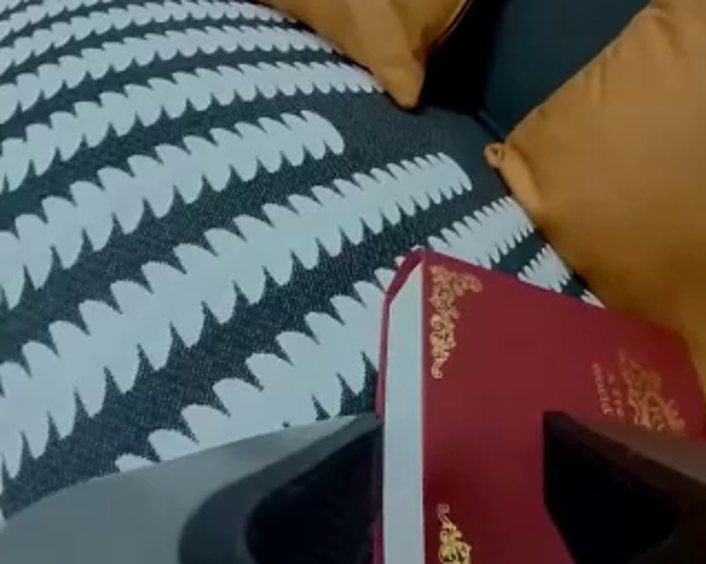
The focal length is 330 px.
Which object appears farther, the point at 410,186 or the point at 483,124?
the point at 483,124

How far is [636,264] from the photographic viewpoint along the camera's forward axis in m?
0.24

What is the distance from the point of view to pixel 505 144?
31.3 cm

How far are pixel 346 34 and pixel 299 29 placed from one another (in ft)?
0.23

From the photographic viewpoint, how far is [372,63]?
0.29 metres

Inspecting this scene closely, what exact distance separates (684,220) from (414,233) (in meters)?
0.24

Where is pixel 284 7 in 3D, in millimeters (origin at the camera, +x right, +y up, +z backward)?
(-92, 282, -301)

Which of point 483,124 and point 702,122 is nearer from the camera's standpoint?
point 702,122

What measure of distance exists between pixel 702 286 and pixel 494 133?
0.30m

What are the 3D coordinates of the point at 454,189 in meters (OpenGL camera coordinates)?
(0.087, 0.082, -0.277)

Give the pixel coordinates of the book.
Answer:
[501,456]

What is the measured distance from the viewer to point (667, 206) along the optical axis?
0.653 feet

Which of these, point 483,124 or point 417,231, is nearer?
point 417,231

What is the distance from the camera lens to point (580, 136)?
9.29 inches

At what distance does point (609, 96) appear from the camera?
0.671 feet

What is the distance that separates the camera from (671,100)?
16.5cm

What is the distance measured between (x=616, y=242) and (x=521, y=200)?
10.7 centimetres

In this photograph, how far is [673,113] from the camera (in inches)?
6.57
